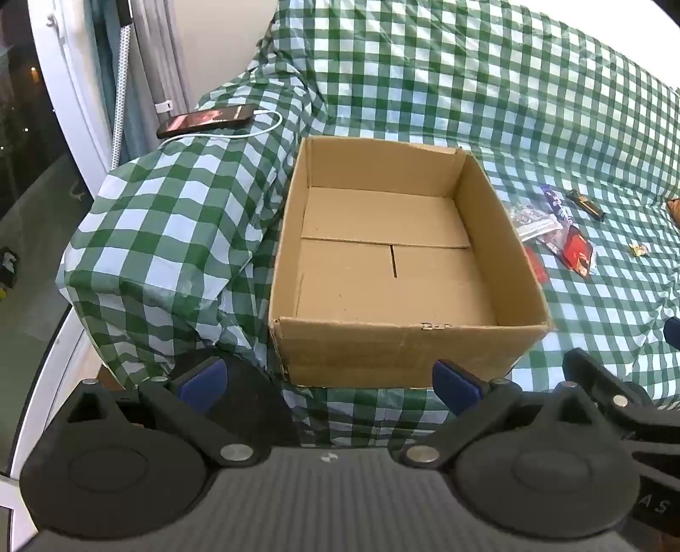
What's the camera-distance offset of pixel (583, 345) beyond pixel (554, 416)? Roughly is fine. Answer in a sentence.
Pixel (583, 345) is farther from the camera than pixel (554, 416) by 0.30 metres.
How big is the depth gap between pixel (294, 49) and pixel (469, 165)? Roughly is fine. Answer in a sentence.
With pixel (469, 165) set to zero depth, pixel (294, 49) sits at 0.12 metres.
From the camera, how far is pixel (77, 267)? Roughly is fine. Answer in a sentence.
The camera sees pixel (77, 267) at a depth of 0.24 metres.
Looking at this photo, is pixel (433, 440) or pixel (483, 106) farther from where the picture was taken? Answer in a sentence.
Of pixel (433, 440) and pixel (483, 106), the more distant from the viewpoint is pixel (483, 106).
